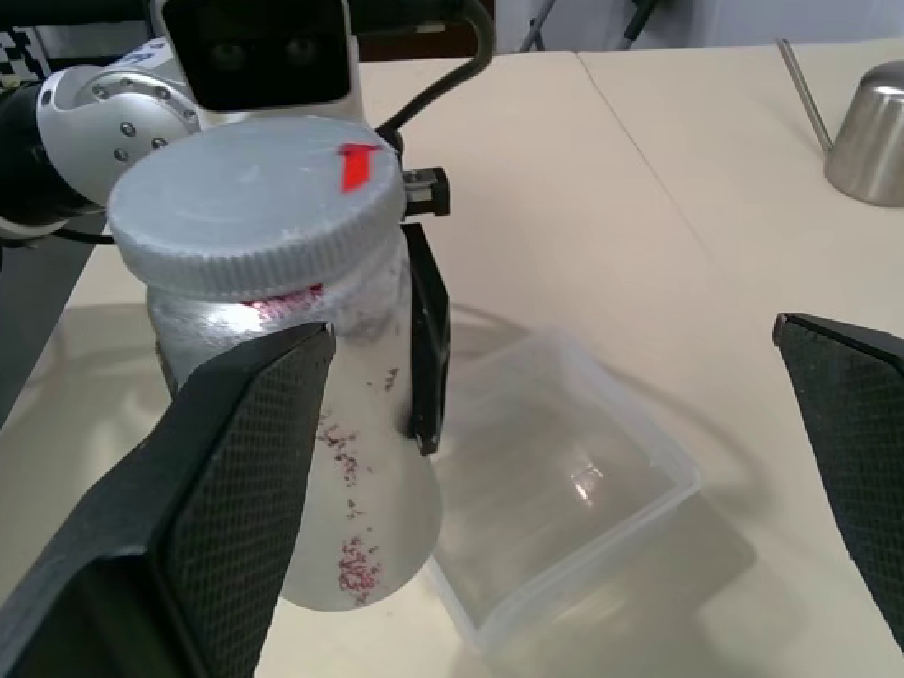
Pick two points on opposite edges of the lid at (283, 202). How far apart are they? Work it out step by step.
Physical size ≈ 4.9 cm
Opposite edges: (116, 238), (401, 178)
Size in pixels = sqrt((401 - 116)^2 + (238 - 178)^2) = 291 px
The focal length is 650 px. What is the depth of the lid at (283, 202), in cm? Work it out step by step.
Depth = focal length * physical size / size in pixels = 650 * 4.9 / 291 = 10.9 cm
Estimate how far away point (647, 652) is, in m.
0.246
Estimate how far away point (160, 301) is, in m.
0.113
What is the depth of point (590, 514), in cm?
28.7
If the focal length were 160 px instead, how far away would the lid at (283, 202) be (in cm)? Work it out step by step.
Depth = focal length * physical size / size in pixels = 160 * 4.9 / 291 = 2.7 cm
